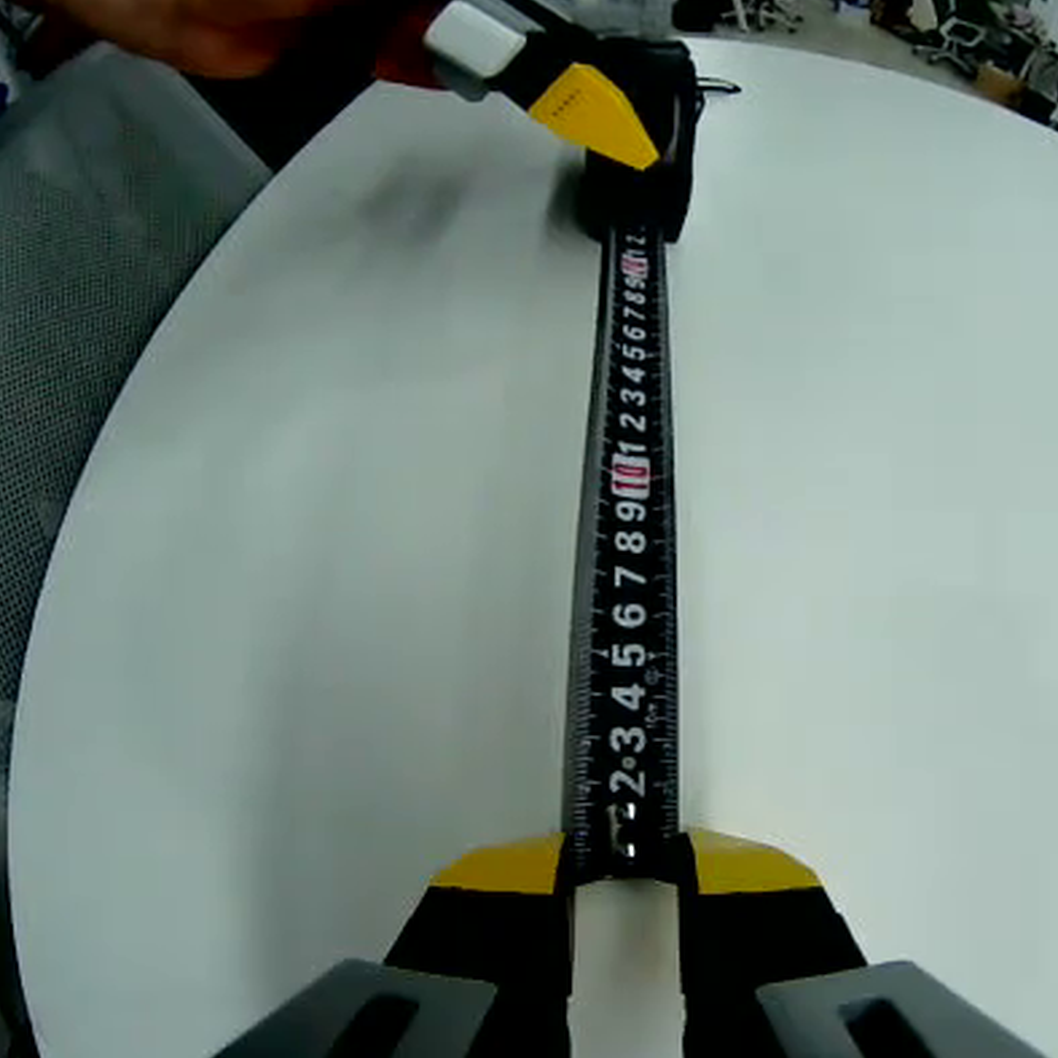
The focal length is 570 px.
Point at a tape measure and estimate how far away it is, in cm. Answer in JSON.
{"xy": [624, 694], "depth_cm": 12.2}
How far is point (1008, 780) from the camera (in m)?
0.13
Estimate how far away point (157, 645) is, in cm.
14.9
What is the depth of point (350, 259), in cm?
22.4
